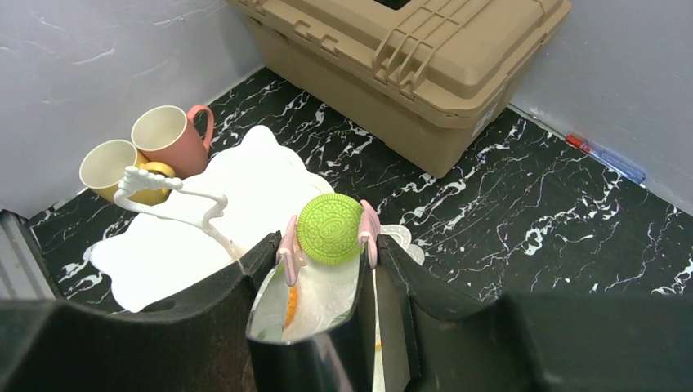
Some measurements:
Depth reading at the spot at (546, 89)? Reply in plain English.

0.555 meters, roughly.

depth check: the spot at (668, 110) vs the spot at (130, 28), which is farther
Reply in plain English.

It would be the spot at (130, 28).

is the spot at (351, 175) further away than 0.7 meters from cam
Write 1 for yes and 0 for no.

0

